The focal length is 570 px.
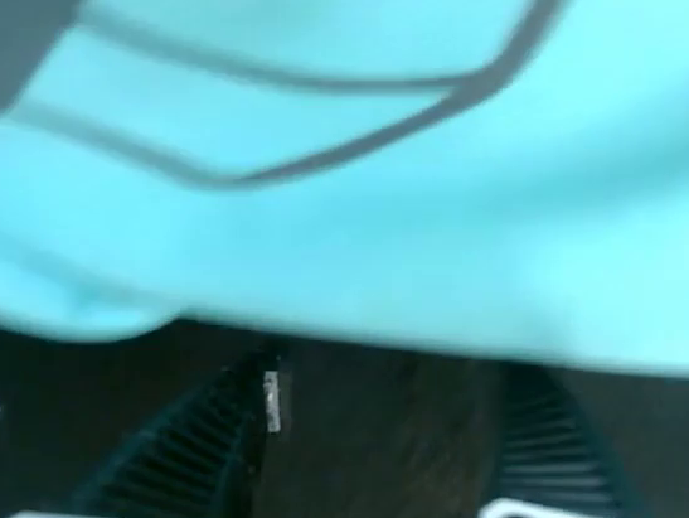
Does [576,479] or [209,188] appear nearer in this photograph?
[576,479]

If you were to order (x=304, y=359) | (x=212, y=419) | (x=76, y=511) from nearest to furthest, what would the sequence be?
1. (x=76, y=511)
2. (x=212, y=419)
3. (x=304, y=359)

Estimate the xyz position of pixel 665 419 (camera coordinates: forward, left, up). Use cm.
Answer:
(15.2, -8.2, -4.1)

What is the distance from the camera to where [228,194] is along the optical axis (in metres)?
0.128

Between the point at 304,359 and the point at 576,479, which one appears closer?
the point at 576,479

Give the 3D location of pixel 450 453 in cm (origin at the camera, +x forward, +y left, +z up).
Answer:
(15.5, -2.8, -5.2)

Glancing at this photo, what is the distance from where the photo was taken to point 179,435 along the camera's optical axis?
3.81 inches

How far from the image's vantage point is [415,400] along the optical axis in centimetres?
15.0

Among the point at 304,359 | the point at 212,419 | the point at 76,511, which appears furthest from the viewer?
the point at 304,359

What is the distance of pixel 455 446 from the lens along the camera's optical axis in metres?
0.154

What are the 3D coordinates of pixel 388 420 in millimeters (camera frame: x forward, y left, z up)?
(152, -12, -43)

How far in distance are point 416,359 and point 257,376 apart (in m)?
0.046

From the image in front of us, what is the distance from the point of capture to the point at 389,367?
14.7 cm

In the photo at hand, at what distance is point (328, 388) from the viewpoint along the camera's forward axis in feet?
0.488

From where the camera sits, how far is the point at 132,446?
9.1 cm

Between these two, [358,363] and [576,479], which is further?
[358,363]

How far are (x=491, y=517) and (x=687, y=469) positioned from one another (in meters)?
0.106

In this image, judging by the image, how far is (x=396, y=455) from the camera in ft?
0.510

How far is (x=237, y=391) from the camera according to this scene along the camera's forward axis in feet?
0.364

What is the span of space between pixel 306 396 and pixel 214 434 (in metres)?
0.052

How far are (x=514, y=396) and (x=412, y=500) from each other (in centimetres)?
6.6

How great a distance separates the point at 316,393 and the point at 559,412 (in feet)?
0.211
